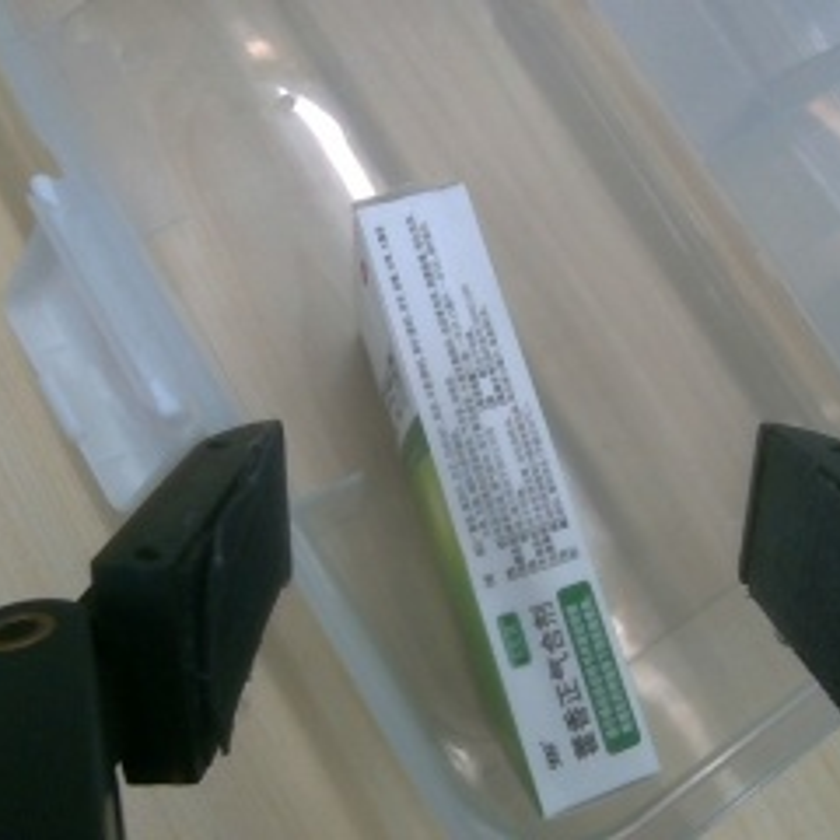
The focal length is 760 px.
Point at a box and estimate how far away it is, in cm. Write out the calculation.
Position in the image: (449, 369)
Edges: (391, 197), (598, 796)
Span in pixels = √((598 − 391)² + (796 − 197)²) = 634 px
Physical span ≈ 13.9 cm
Distance from the camera = focal length × physical span / span in pixels = 760 × 13.9 / 634 = 16.7 cm
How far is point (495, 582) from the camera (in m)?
0.163
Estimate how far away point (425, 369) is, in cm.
17.0
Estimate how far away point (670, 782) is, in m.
0.254
